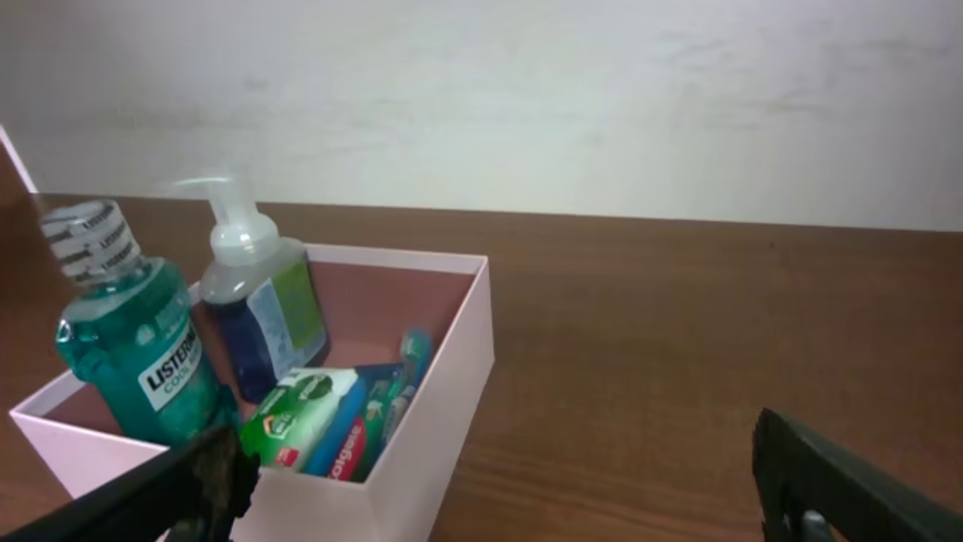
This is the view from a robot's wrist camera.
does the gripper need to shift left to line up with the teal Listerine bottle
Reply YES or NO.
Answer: YES
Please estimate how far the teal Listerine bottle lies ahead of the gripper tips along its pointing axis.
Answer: 128 mm
